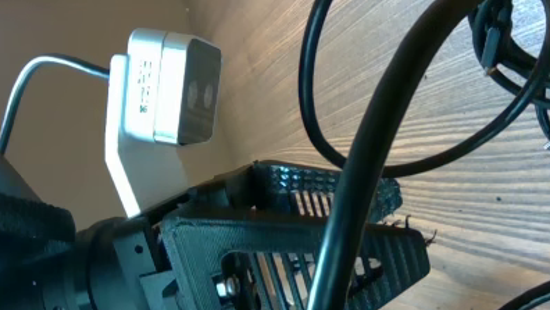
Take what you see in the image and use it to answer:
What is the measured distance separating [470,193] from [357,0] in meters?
0.197

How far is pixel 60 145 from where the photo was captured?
830mm

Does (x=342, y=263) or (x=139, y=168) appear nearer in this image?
(x=342, y=263)

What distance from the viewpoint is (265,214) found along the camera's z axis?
14.1 centimetres

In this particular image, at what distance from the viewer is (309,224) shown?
137 mm

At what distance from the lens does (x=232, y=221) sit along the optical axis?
5.29 inches

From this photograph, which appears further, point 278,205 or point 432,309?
point 432,309

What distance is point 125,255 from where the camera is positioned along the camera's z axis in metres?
0.154

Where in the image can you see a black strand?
(343, 220)

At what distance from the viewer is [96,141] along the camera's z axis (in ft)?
2.802

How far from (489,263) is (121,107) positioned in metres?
0.297

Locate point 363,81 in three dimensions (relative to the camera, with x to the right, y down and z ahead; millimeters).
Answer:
(85, -70, 432)

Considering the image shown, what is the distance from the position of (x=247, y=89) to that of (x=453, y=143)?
446 millimetres

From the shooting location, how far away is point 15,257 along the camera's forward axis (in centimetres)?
19.6

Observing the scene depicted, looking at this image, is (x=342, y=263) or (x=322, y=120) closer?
(x=342, y=263)

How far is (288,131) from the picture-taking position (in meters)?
0.635

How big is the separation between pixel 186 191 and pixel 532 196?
0.747 ft

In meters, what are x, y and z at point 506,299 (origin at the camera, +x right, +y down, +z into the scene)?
(0.180, 0.112, 0.331)
